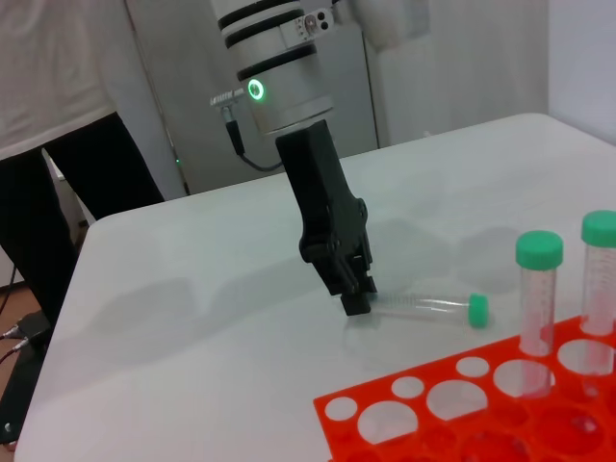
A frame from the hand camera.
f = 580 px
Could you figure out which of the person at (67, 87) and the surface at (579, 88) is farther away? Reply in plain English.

That would be the person at (67, 87).

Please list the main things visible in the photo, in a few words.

Robot arm, capped tubes, red rack, white table, person

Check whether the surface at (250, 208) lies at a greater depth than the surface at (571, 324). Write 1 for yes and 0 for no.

1

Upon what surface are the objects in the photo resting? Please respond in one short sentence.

The objects are resting on a smooth white tabletop.

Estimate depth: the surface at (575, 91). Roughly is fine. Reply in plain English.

28 in, roughly.

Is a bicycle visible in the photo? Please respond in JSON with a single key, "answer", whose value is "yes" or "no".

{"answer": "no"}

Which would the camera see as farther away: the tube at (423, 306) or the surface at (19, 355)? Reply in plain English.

That would be the surface at (19, 355).

